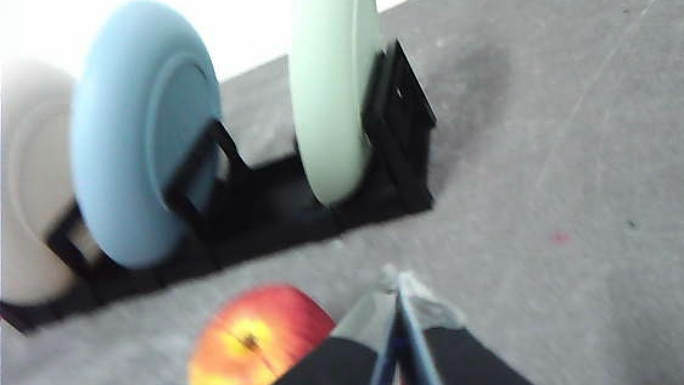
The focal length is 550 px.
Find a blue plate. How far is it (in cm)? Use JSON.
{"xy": [147, 93], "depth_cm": 35.8}
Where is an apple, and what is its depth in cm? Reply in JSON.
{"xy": [261, 334], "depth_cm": 25.5}
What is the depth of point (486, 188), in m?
0.364
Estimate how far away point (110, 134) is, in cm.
33.4
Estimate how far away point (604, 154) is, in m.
0.337
